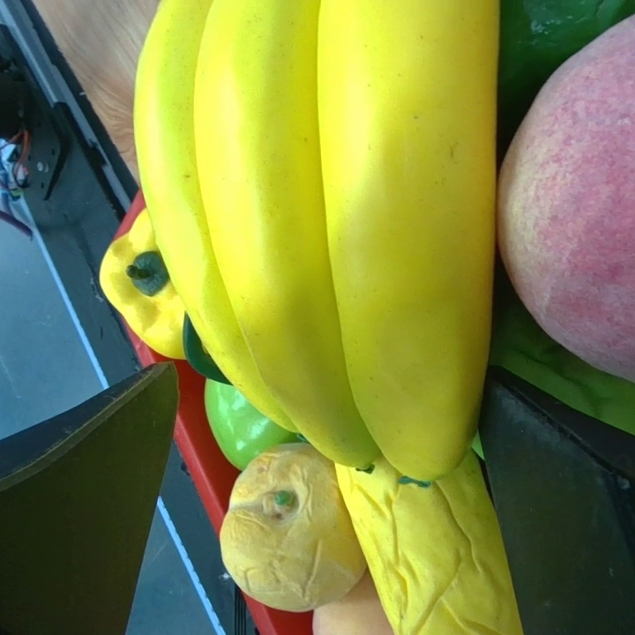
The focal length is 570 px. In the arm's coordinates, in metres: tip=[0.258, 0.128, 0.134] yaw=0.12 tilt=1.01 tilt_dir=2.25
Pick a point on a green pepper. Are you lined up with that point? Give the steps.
Green pepper: pixel (247, 433)
Spot straight below the gripper: (322, 381)
Error right in the image ≈ -0.087 m
Error up in the image ≈ -0.041 m
Image right, in the arm's axes = (cos(yaw), sin(yaw)) = (cos(0.12), sin(0.12)) = (0.993, 0.120)
Image up, in the arm's axes = (-sin(yaw), cos(yaw)) = (-0.120, 0.993)
Move = error right · image right + error up · image up = -0.087 · (0.993, 0.120) + (-0.041) · (-0.120, 0.993) = (-0.081, -0.051) m
Target = tip + move = (0.258, 0.128) + (-0.081, -0.051) = (0.177, 0.077) m
Distance to move = √((-0.081)² + (-0.051)²) = 0.096 m
Lined up (within 0.02 m)? 0.096 ≥ 0.02, so no
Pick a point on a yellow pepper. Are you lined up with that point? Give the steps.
Yellow pepper: pixel (138, 287)
Spot straight below the gripper: (322, 381)
Error right in the image ≈ -0.146 m
Error up in the image ≈ 0.022 m
Image right, in the arm's axes = (cos(yaw), sin(yaw)) = (cos(0.12), sin(0.12)) = (0.993, 0.120)
Image up, in the arm's axes = (-sin(yaw), cos(yaw)) = (-0.120, 0.993)
Move = error right · image right + error up · image up = -0.146 · (0.993, 0.120) + 0.022 · (-0.120, 0.993) = (-0.148, 0.004) m
Target = tip + move = (0.258, 0.128) + (-0.148, 0.004) = (0.110, 0.132) m
Distance to move = √((-0.148)² + 0.004²) = 0.148 m
Lined up (within 0.02 m)? 0.148 ≥ 0.02, so no
